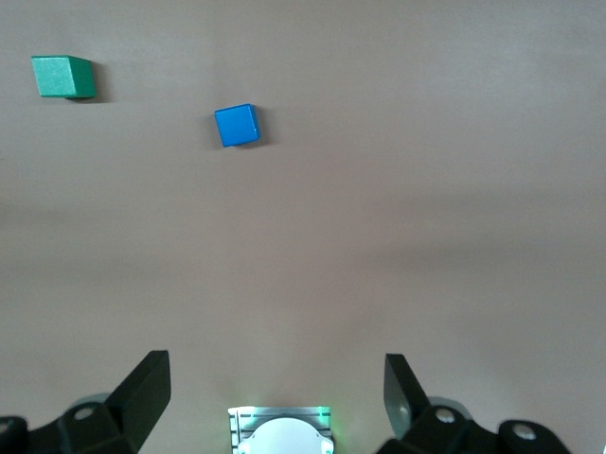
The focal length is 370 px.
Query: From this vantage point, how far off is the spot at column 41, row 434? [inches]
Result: 4.1
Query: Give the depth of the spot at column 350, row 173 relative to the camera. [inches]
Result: 22.3
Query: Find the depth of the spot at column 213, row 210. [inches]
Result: 22.8
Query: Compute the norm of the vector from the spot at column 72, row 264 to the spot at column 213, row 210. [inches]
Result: 10.1
